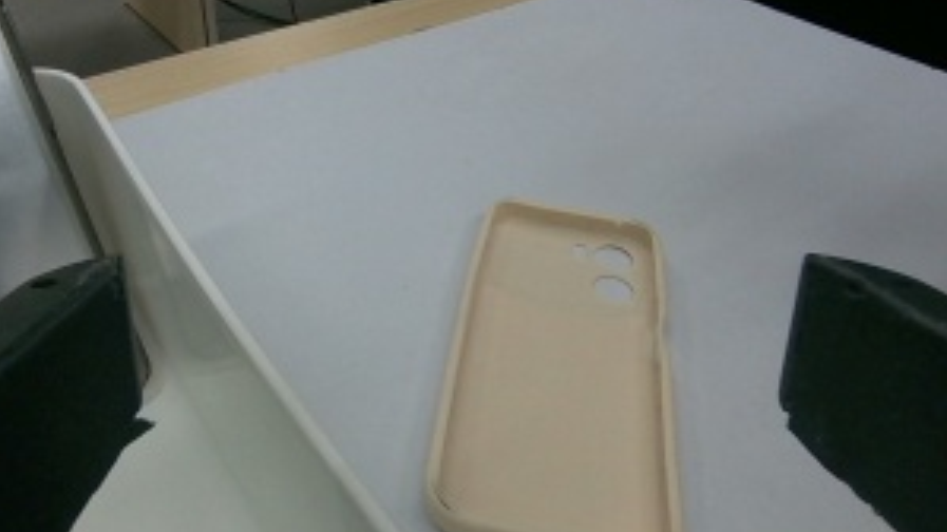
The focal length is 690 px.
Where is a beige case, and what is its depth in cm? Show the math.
Location: (552, 460)
Edge pixels: (446, 367), (674, 409)
Size in pixels = sqrt((674 - 446)**2 + (409 - 367)**2) = 232 px
Real size ~ 8.5 cm
Depth = focal length * real size / size in pixels = 690 * 8.5 / 232 = 25.3 cm
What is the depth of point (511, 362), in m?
0.27
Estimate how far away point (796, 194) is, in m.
0.37
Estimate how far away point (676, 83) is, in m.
0.46
